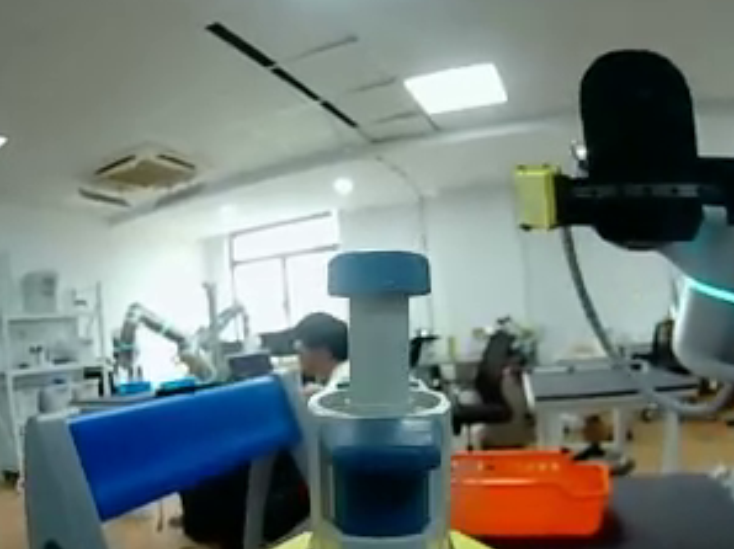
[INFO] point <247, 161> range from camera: 452.2 centimeters
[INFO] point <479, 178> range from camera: 533.4 centimeters
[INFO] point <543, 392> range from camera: 202.0 centimeters
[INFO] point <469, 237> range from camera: 558.0 centimeters
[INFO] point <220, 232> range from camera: 628.1 centimeters
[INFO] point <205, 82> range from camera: 296.8 centimeters
